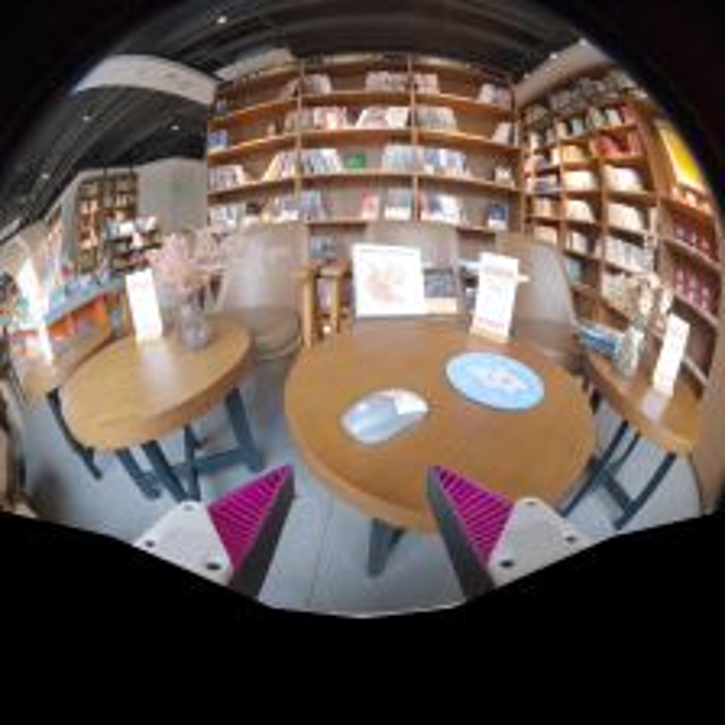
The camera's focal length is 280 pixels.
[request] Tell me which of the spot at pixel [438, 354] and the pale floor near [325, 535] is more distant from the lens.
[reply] pale floor near [325, 535]
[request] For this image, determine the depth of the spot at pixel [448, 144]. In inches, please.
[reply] 66.1
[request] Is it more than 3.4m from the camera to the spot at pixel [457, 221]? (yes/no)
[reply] no
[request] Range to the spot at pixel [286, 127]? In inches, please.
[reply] 61.5
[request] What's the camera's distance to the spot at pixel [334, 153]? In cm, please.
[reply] 169.1
